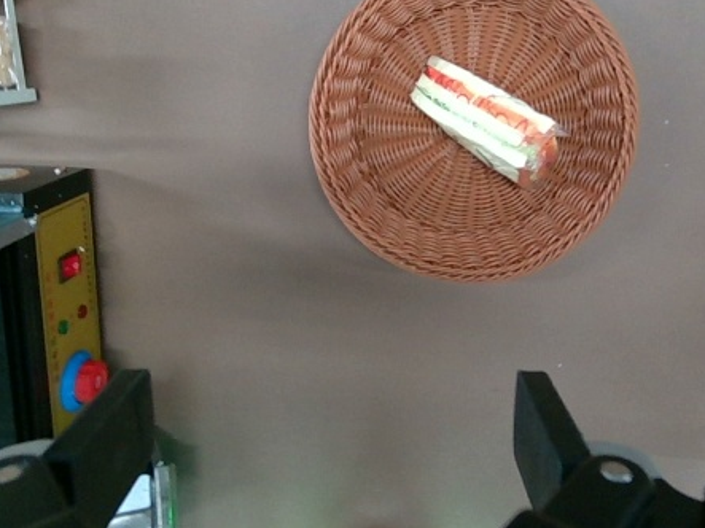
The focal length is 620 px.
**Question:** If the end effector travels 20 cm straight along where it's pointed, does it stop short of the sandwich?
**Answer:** yes

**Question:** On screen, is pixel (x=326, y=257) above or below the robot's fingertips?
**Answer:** above

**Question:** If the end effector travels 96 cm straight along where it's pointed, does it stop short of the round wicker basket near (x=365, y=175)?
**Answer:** no

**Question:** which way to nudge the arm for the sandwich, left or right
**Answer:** right

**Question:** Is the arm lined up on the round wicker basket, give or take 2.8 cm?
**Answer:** yes

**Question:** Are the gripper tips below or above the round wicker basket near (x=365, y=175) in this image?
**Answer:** below

